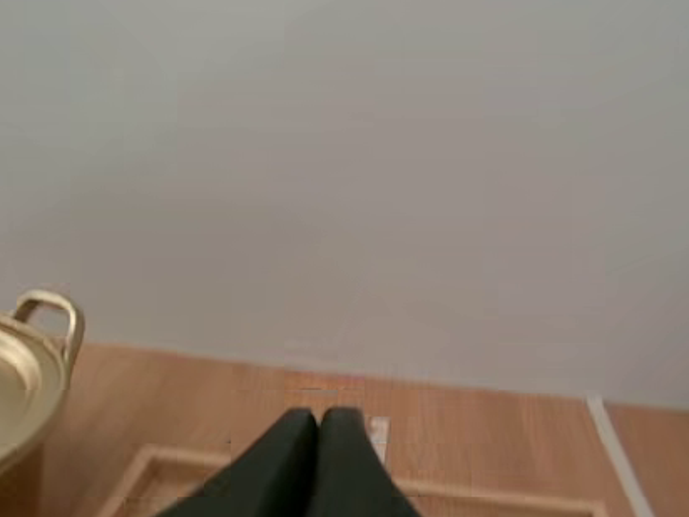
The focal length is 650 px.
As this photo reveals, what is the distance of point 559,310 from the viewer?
0.469 metres

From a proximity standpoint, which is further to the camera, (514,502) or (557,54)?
(557,54)

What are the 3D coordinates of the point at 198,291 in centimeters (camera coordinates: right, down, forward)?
(-11.0, 2.5, 50.1)

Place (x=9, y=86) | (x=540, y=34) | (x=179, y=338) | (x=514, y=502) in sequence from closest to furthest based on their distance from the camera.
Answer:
(x=514, y=502) < (x=540, y=34) < (x=9, y=86) < (x=179, y=338)

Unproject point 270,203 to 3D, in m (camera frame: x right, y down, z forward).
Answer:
(-0.052, -0.039, 0.468)

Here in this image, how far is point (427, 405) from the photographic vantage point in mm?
473

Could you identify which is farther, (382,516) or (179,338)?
(179,338)

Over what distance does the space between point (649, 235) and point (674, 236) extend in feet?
0.058

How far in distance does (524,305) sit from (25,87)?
0.382 meters

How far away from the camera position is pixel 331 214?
0.465m

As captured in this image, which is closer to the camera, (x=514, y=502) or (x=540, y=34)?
(x=514, y=502)

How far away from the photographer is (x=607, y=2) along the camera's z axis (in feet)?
1.287

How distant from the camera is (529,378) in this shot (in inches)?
19.34

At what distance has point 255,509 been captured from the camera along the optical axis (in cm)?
7.4

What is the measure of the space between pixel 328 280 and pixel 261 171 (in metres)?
0.093

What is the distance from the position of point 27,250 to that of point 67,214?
0.153 ft

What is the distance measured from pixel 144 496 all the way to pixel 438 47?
1.044 feet

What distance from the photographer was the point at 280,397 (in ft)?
1.546

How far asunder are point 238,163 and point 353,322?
0.473ft

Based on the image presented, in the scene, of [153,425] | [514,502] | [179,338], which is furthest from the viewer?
[179,338]

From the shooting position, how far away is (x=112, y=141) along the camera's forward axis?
46.6 cm

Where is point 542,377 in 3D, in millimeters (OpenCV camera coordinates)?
(153, 92, 490)

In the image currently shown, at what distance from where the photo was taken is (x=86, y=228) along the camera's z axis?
0.494 meters
